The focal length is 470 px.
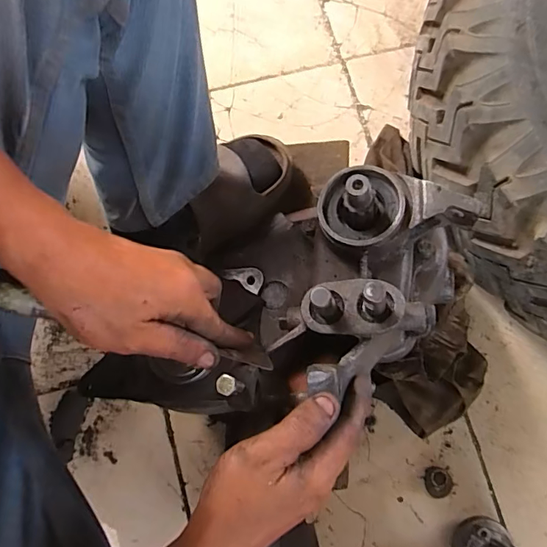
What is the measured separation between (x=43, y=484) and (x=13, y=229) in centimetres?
20.5

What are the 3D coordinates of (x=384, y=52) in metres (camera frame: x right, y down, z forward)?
(0.183, -0.363, 0.795)

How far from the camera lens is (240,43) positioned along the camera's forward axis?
802mm

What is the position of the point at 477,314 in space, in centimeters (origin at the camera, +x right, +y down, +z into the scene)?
(29.9, 6.0, 67.9)

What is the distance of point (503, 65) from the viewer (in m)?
0.549

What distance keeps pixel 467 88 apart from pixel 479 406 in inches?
16.33

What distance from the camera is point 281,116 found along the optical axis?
30.15 inches

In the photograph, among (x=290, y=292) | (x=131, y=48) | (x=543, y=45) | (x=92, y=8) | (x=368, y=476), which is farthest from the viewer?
(x=368, y=476)

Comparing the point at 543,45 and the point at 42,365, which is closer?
the point at 543,45

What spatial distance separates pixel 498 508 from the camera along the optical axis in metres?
0.609

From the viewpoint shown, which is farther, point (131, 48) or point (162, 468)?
point (162, 468)

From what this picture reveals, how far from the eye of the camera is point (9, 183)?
0.874ft

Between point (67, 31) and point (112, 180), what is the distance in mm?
192

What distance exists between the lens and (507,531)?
586 millimetres

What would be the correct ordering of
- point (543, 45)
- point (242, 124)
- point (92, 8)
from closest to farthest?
point (92, 8), point (543, 45), point (242, 124)

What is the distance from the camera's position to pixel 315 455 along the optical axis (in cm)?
29.9

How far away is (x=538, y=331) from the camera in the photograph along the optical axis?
0.622 meters

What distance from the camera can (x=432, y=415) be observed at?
1.928 feet

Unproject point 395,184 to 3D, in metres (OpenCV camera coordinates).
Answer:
(0.103, -0.074, 0.399)

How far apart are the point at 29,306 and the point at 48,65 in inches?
6.50

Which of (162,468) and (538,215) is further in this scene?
(162,468)

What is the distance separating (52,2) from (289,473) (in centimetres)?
33.2

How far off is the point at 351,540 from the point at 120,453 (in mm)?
331
